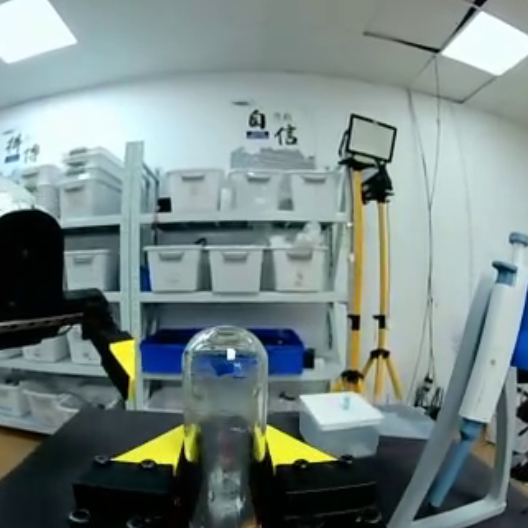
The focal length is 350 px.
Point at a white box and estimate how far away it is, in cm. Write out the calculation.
Position in the image: (175, 265)
Opposite edges: (150, 268), (199, 268)
Size in the image = 199 − 150 = 49 px
Real size ≈ 25.4 cm
Distance from the camera = focal length × real size / size in the image = 350 × 25.4 / 49 = 181.4 cm
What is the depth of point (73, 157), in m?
1.762
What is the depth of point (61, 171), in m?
1.849
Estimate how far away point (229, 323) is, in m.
2.346
